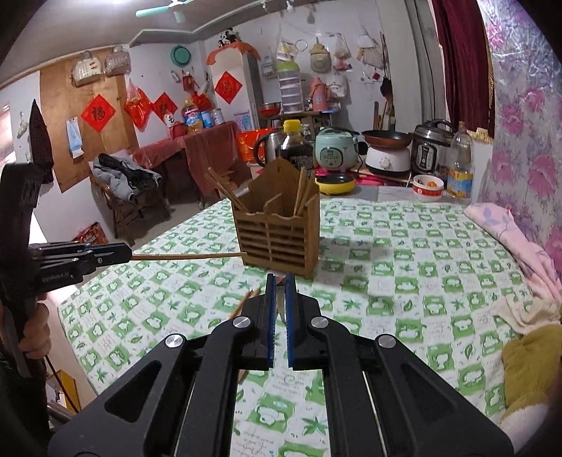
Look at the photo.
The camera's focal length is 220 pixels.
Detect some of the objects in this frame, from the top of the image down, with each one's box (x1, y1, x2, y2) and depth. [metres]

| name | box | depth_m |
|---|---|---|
| plastic oil bottle | [181, 97, 204, 133] | 1.690 |
| black pressure cooker | [411, 119, 455, 182] | 0.723 |
| soy sauce bottle | [278, 120, 314, 177] | 0.375 |
| green rice cooker | [315, 127, 358, 173] | 0.957 |
| brown frying pan | [362, 130, 412, 148] | 0.823 |
| white induction cooker | [365, 146, 411, 174] | 0.844 |
| gray jacket | [92, 157, 162, 201] | 1.467 |
| yellow frying pan | [316, 173, 355, 195] | 0.763 |
| red white bowl | [413, 175, 444, 202] | 0.602 |

